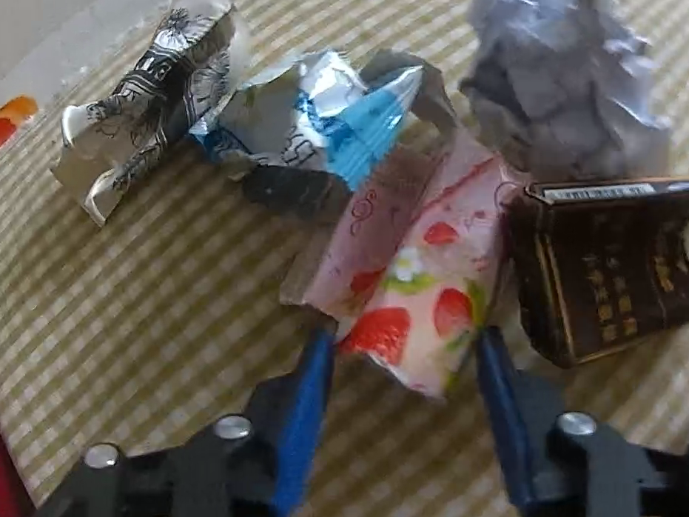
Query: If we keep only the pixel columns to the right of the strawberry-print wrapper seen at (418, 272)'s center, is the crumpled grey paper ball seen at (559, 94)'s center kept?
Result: yes
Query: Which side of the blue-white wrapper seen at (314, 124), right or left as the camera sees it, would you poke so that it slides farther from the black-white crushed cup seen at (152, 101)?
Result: left
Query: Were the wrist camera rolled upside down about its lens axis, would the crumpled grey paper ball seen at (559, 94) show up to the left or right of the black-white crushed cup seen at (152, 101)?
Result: left
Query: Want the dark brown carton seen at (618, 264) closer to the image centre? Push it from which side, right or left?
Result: right
